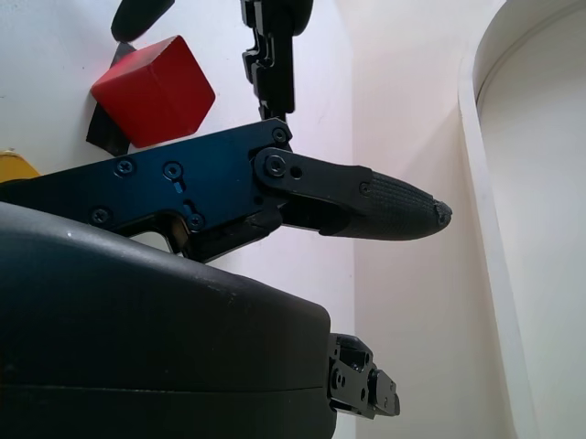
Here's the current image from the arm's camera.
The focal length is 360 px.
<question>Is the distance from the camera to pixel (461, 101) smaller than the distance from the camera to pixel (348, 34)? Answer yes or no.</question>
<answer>yes</answer>
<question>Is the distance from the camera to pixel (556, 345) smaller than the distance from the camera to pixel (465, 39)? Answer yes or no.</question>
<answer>yes</answer>
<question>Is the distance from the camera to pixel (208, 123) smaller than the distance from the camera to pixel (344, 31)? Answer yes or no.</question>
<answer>yes</answer>
